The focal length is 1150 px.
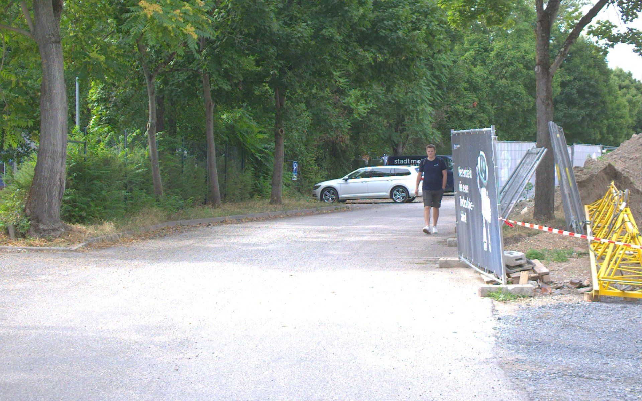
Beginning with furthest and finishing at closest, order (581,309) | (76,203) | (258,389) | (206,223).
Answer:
(206,223)
(76,203)
(581,309)
(258,389)

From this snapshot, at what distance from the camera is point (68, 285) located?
14395 millimetres

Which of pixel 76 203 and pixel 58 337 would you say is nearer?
pixel 58 337

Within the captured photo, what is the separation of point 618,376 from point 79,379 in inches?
157

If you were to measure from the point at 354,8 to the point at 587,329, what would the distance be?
2136 cm

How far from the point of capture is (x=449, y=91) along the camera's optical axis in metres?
55.4

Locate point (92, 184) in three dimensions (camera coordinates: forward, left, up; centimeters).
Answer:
(2313, 457, 24)

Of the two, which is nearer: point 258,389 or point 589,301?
point 258,389

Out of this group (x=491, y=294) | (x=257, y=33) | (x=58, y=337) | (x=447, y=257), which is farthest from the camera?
(x=257, y=33)

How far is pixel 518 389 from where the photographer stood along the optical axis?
26.7 feet

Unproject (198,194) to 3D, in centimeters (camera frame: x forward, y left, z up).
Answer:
(3127, 329, 6)

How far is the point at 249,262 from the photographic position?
1773 centimetres

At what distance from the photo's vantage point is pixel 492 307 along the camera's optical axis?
1249cm

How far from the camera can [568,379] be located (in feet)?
28.0

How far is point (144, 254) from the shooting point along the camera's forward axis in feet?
62.4

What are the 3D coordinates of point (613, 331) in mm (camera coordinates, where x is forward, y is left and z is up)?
(10698, -2751, -1255)

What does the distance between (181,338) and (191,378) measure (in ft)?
6.39

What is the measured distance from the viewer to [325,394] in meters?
7.91

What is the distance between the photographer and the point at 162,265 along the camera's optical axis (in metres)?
17.1

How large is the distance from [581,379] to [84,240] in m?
13.0

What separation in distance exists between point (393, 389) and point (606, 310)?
191 inches

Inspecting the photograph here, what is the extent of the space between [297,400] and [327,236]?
1503 cm

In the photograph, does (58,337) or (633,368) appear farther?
(58,337)
